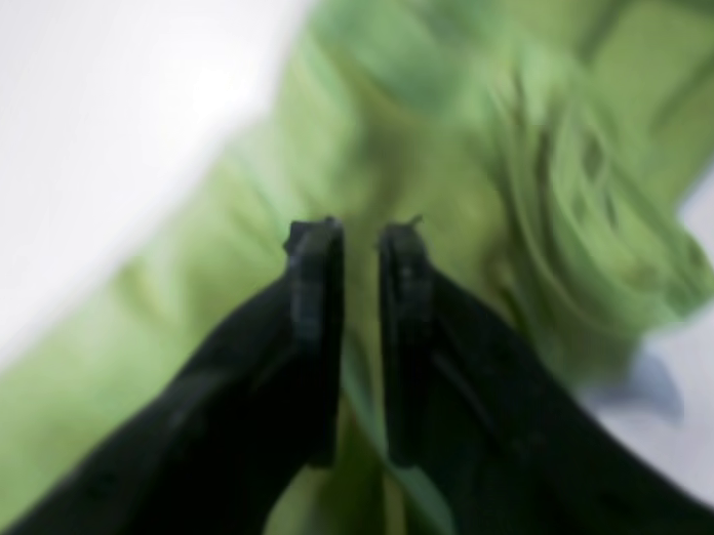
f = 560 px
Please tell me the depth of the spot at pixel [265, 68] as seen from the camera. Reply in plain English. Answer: In this image, the depth of the spot at pixel [265, 68] is roughly 19.5cm.
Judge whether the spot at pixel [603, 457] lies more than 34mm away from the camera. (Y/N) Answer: Y
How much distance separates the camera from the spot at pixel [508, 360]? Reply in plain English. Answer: Seen from the camera, the spot at pixel [508, 360] lies at a depth of 7.8cm.
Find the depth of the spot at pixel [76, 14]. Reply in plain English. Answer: The spot at pixel [76, 14] lies at roughly 19.9cm from the camera.
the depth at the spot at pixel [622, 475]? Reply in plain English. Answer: The spot at pixel [622, 475] is at a depth of 5.9cm.
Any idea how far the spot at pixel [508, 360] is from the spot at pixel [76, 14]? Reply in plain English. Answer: The estimated distance from the spot at pixel [76, 14] to the spot at pixel [508, 360] is 19.6cm.
